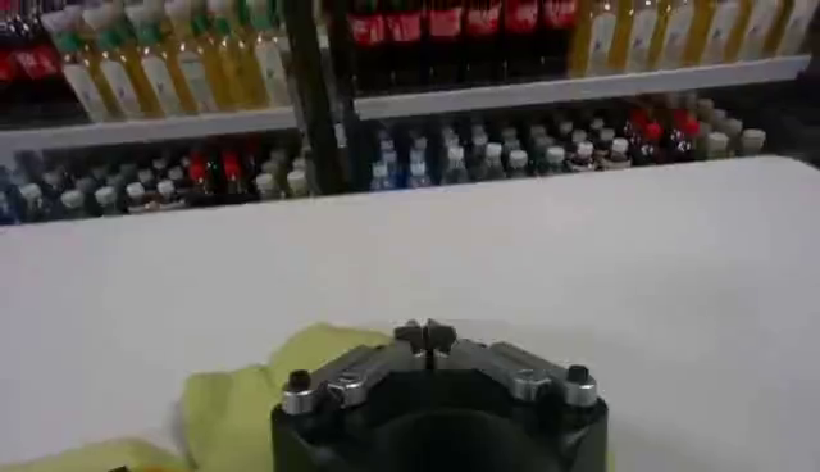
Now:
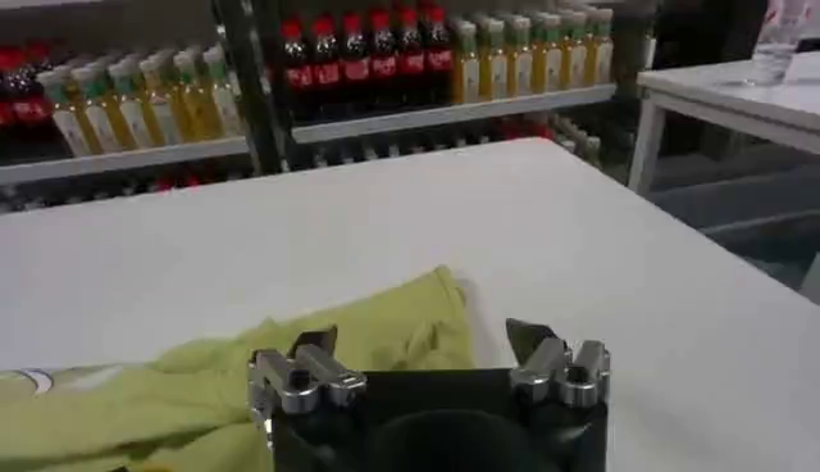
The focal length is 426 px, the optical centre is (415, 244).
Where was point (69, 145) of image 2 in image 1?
[85, 108]
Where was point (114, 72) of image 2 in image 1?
[135, 16]
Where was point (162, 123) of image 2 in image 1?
[192, 86]
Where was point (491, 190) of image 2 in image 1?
[758, 286]
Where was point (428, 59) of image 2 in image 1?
[545, 11]
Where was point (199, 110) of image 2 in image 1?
[238, 70]
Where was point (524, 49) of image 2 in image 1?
[685, 0]
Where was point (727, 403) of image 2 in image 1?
out of view
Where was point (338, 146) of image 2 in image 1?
[409, 123]
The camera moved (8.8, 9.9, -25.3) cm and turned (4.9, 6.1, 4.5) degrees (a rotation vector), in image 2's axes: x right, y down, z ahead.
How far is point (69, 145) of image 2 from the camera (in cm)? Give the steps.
In image 1: (85, 108)
Lens distortion: small
Without the rotation = (85, 108) rotated by (-4.9, -6.1, -4.5) degrees = (5, 166)
Shift in x = 5 - 69 = -64 px
Pixels from centre = 5 - 415 = -410 px
Depth = (focal length * move right - pixels from centre * move ahead) / shift = (426 * 8.8 - (-410) * (-25.3)) / (-64) = (3748.8 - 10373) / (-64) = -6624.2 / (-64) = 103.5 cm
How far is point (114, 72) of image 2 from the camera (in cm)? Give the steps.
In image 1: (135, 16)
Lens distortion: small
Without the rotation = (135, 16) rotated by (-4.9, -6.1, -4.5) degrees = (61, 70)
Shift in x = 61 - 114 = -53 px
Pixels from centre = 61 - 415 = -354 px
Depth = (focal length * move right - pixels from centre * move ahead) / shift = (426 * 8.8 - (-354) * (-25.3)) / (-53) = (3748.8 - 8956.2) / (-53) = -5207.4 / (-53) = 98.3 cm
